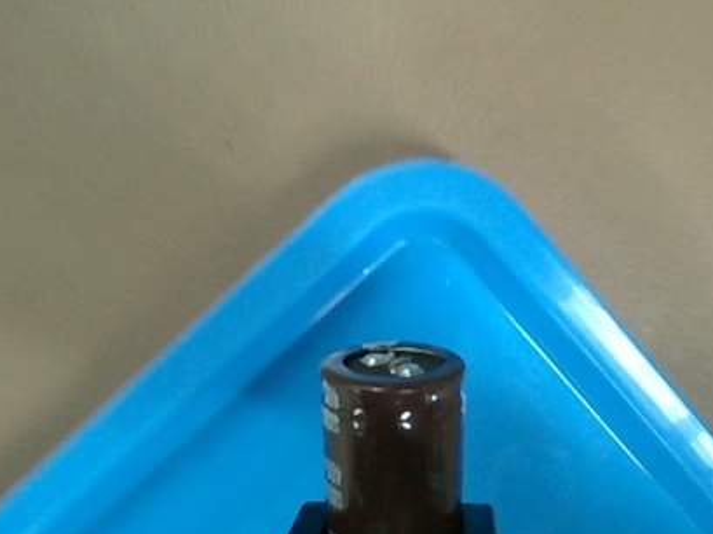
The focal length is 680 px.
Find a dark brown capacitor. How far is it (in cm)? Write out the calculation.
Pixel: (391, 395)
Edge pixels: (328, 499), (459, 499)
Span in pixels = 459 - 328 = 131 px
Real span ≈ 2.7 cm
Depth = focal length · real span / span in pixels = 680 · 2.7 / 131 = 14.0 cm
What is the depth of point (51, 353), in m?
0.23
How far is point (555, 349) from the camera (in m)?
0.22
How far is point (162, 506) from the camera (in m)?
0.24
